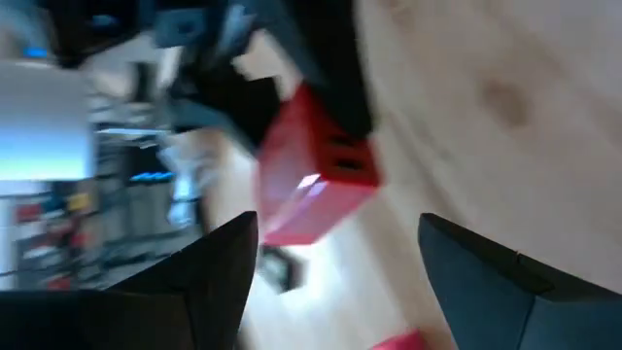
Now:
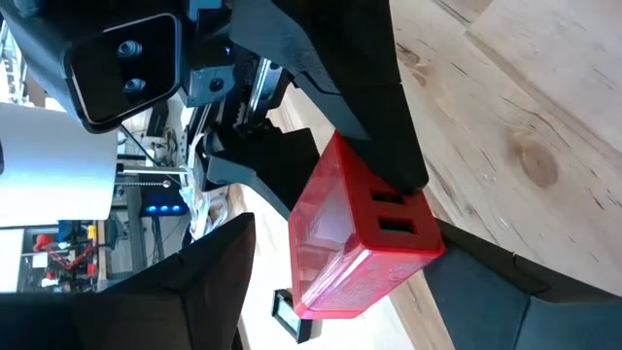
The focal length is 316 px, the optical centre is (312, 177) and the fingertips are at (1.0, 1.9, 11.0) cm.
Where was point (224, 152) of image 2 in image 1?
[197, 94]
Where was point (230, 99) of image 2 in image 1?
[202, 43]
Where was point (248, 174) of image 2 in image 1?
[220, 117]
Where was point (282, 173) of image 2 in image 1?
[251, 117]
